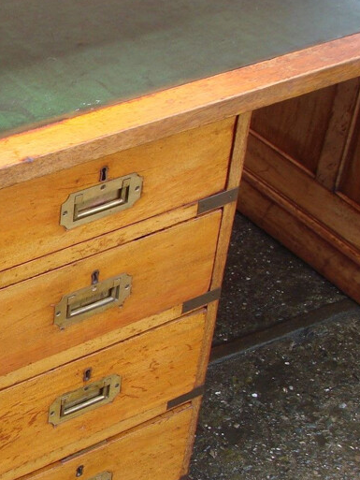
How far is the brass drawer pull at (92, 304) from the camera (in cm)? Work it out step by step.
Endpoints: (53, 316), (131, 285)
Actual size ≈ 12.6 cm
Size in pixels = √((131 - 53)² + (316 - 285)²) = 84 px
Focal length ≈ 1140 px
Depth = focal length · actual size / size in pixels = 1140 · 12.6 / 84 = 171.0 cm
